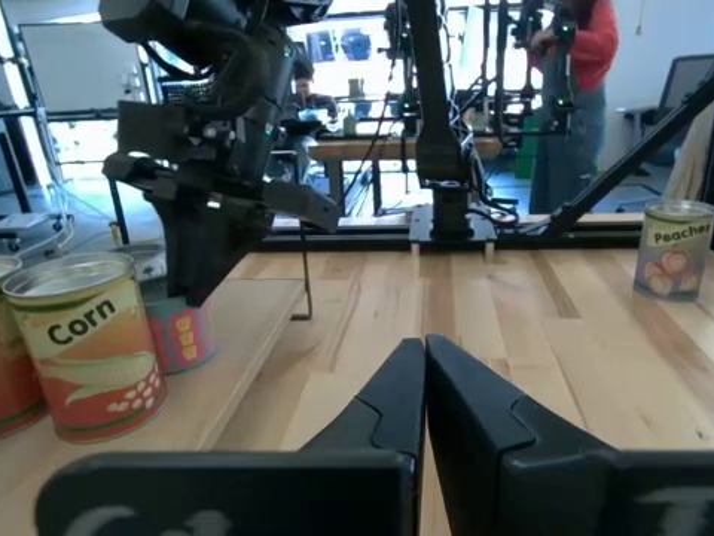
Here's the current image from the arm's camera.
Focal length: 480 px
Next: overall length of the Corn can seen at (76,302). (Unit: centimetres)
11.3 centimetres.
